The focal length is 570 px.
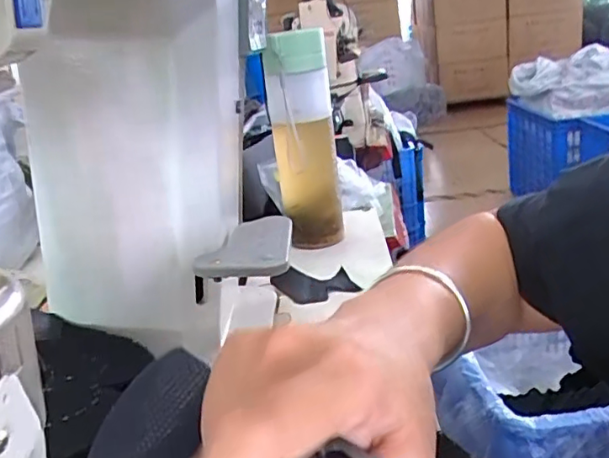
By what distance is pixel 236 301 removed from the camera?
541 mm

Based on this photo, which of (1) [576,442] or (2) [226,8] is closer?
(2) [226,8]

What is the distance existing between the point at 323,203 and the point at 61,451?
42.0cm

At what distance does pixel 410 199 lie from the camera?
5.812 ft

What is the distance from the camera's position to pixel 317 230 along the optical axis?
67.2 cm

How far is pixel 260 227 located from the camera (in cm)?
48.7

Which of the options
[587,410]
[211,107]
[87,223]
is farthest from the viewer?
[587,410]

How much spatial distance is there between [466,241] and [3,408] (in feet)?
0.905

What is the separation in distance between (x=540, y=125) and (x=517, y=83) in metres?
0.232

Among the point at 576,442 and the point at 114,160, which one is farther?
the point at 576,442

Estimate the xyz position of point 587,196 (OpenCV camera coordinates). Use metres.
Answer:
(0.159, -0.018, 0.323)

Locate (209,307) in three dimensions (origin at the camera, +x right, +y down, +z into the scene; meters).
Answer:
(-0.075, 0.063, 0.458)

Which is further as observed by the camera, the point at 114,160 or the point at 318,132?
the point at 318,132

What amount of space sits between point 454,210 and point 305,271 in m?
2.201

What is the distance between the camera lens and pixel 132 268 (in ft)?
1.383

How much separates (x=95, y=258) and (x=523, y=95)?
90.63 inches

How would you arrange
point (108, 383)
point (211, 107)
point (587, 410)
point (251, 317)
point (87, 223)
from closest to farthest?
point (108, 383)
point (87, 223)
point (211, 107)
point (251, 317)
point (587, 410)

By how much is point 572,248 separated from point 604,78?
2240mm

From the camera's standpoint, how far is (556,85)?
2287mm

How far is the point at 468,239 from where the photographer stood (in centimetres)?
36.6

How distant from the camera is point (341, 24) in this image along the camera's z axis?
1.110 m

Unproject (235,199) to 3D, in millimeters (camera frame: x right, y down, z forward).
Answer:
(-67, -28, 559)

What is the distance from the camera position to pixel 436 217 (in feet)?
8.514
